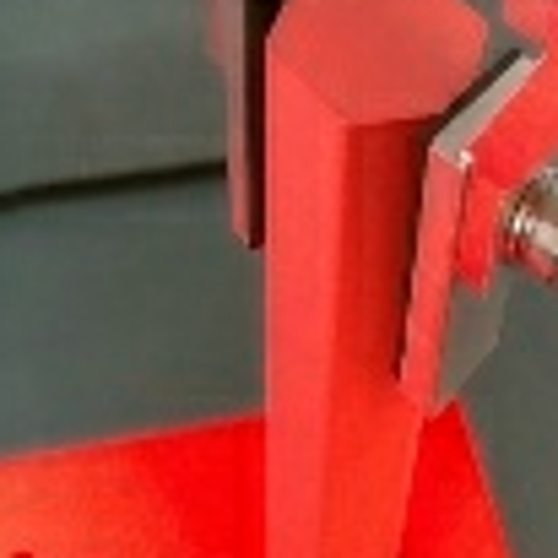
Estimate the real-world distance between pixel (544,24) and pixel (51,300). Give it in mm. 245
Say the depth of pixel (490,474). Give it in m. 0.278
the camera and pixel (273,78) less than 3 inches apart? no
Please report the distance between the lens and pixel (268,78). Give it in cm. 12.7
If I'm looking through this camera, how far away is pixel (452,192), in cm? 11.1
